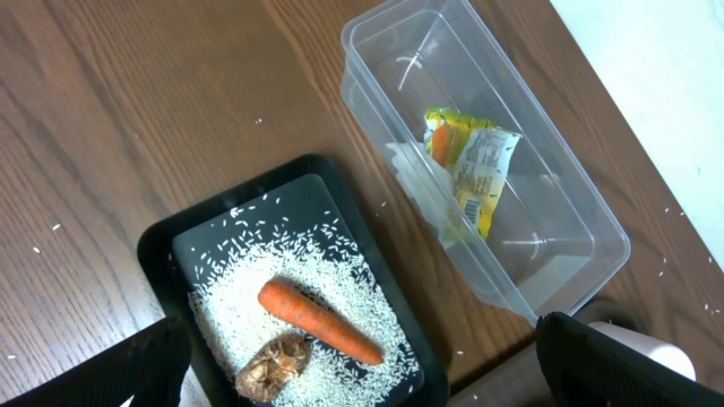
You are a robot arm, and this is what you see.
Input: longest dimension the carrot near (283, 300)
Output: 12.8 cm
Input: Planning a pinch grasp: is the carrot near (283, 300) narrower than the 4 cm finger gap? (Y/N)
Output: Y
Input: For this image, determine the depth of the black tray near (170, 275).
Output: 33.7 cm
